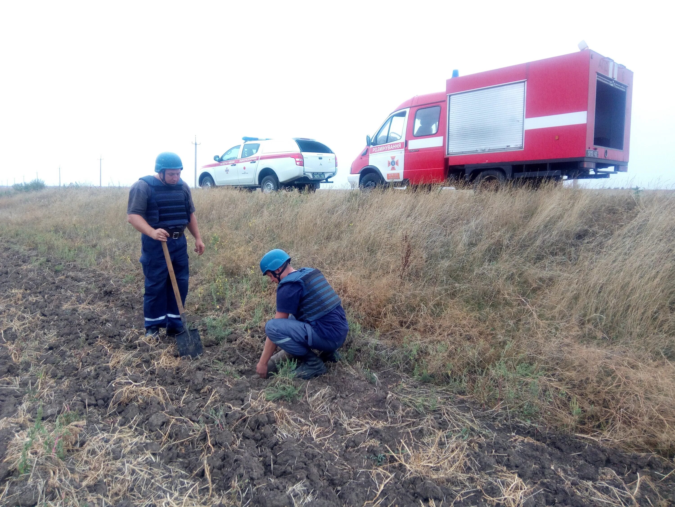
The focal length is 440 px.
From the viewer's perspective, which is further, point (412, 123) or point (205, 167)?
point (205, 167)

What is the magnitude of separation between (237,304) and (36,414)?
2.58m

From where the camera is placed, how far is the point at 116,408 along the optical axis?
3.11m

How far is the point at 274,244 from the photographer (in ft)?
23.2

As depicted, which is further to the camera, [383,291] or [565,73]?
[565,73]

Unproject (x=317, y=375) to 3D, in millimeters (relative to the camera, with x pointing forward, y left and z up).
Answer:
(3707, 171, -1031)

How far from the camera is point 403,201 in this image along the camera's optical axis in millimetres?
7297

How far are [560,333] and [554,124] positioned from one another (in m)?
4.68

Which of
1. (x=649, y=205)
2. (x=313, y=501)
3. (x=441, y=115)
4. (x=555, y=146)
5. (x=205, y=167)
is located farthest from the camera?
(x=205, y=167)

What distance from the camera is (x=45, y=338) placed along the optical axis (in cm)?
429

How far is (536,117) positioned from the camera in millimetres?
7559

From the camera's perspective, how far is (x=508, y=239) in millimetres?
5848

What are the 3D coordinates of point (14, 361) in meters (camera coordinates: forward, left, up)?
(3.76, 2.78, -0.93)

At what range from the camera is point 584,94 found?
705 centimetres

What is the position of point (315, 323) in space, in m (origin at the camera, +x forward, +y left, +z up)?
(3.62, 0.18, -0.58)

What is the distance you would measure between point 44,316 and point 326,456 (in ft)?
13.2

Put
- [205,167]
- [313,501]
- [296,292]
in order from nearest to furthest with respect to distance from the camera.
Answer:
[313,501] < [296,292] < [205,167]

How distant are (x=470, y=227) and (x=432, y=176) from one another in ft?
9.74

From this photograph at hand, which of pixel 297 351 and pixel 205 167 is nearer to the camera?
pixel 297 351

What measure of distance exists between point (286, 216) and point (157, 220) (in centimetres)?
381

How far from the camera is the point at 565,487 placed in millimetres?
2465

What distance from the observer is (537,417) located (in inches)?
124

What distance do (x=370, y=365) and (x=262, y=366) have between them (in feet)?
3.19
